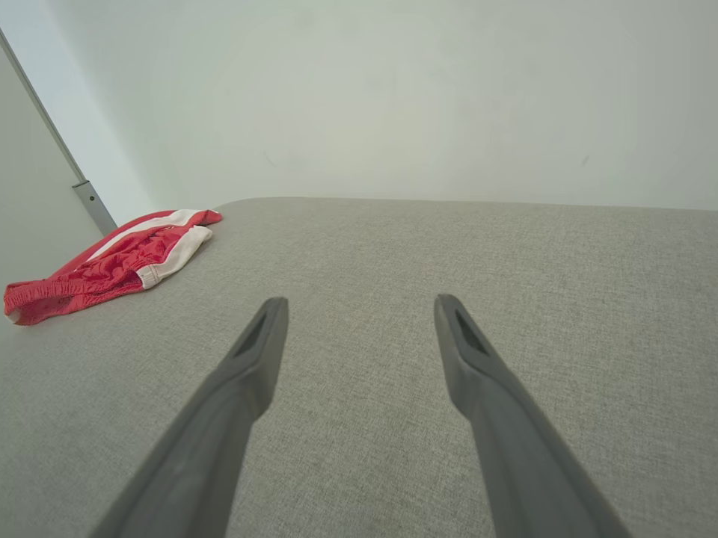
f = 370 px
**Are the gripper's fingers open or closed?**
Open

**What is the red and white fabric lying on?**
A grey surface

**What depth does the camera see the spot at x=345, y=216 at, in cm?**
44.4 centimetres.

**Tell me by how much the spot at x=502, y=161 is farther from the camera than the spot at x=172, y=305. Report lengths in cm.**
18.6 centimetres.

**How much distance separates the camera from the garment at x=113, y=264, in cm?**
43.5 centimetres.

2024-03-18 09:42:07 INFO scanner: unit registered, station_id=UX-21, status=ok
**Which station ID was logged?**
The logged station ID is UX-21.

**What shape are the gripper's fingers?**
Long and tapered

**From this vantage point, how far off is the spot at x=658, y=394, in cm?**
16.2 centimetres.

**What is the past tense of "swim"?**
Swam

